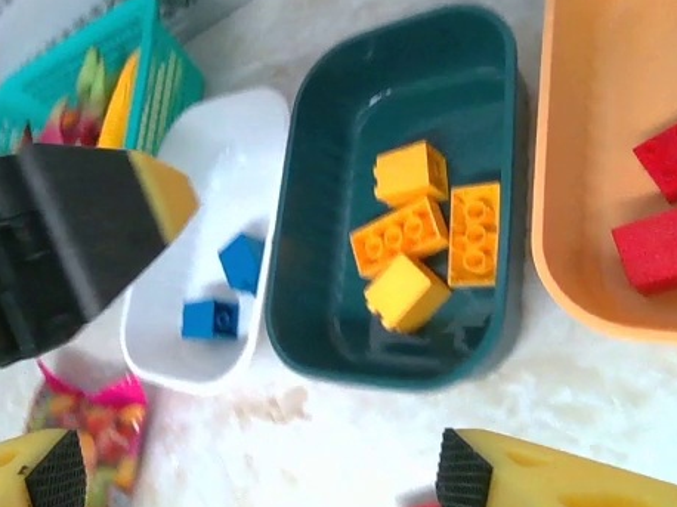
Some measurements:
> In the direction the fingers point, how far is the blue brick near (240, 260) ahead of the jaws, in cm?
35.6
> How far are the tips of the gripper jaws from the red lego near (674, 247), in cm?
27.8
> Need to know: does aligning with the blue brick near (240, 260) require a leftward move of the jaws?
Yep
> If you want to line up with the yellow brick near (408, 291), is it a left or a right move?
right
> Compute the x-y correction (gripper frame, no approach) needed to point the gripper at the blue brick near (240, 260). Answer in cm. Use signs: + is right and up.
-1.5, -15.3
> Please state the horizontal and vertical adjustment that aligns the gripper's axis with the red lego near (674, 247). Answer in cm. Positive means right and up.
20.4, -5.4
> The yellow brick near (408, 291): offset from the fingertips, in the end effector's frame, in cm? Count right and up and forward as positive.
9.6, -11.9, 25.0
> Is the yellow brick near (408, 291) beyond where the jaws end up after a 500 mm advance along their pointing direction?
Nope
